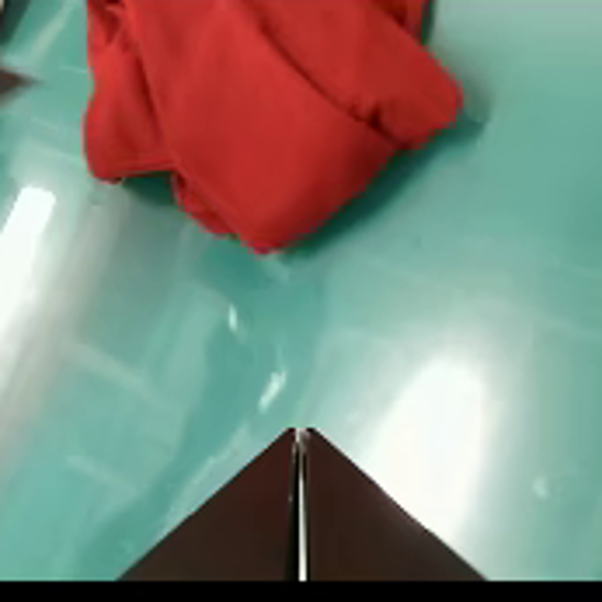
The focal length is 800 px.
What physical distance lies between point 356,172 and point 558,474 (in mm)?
177

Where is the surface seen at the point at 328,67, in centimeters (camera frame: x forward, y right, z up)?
(40.5, 1.4, 11.6)

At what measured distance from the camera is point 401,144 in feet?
1.398

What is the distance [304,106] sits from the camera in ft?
1.300

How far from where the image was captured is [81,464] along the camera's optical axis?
49.5 cm

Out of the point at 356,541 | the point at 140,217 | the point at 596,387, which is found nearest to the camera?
the point at 356,541

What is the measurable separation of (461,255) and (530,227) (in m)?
0.036

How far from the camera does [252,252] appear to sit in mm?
476

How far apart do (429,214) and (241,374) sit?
13.8 cm

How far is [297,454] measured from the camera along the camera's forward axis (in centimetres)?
15.0

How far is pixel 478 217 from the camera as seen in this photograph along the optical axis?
419 mm

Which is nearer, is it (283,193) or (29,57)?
(283,193)

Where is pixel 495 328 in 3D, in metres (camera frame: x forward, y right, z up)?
(0.401, 0.096, -0.014)

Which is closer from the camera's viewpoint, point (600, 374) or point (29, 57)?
point (600, 374)

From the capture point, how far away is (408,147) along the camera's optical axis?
1.409ft

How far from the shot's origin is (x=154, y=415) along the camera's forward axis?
0.479 m

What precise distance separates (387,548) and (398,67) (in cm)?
33.8

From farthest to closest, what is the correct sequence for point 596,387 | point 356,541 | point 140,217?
point 140,217, point 596,387, point 356,541

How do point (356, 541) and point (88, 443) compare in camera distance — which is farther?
point (88, 443)

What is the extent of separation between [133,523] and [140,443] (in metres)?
0.048

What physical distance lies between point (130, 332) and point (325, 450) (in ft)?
1.201

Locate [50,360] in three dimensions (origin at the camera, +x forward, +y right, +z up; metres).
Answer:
(0.529, -0.169, -0.040)

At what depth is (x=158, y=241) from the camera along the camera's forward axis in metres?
0.512
